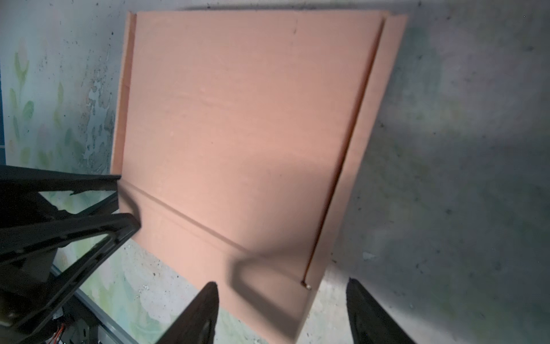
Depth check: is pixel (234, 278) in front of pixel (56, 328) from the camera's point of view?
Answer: yep
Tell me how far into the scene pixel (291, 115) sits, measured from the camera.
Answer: approximately 8.2 cm
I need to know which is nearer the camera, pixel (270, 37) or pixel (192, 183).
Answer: pixel (270, 37)
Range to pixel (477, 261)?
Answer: approximately 9.2 cm
